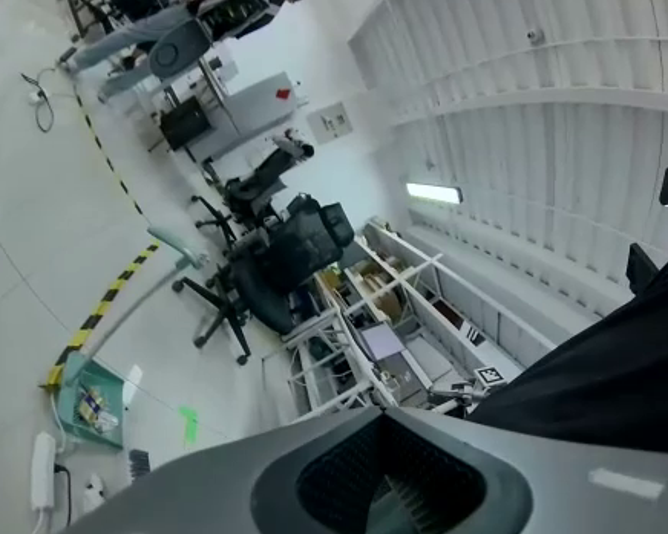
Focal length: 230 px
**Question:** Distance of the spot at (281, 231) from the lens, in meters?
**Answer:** 1.627 meters, roughly.

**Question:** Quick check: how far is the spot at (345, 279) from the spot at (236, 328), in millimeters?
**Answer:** Just about 2057 millimeters.

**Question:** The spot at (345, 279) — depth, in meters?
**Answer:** About 3.367 meters from the camera.

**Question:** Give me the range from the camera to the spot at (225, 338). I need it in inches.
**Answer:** About 59.9 inches.

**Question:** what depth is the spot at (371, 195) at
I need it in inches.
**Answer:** It's 160.8 inches away.

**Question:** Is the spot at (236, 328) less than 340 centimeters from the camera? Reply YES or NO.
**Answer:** YES

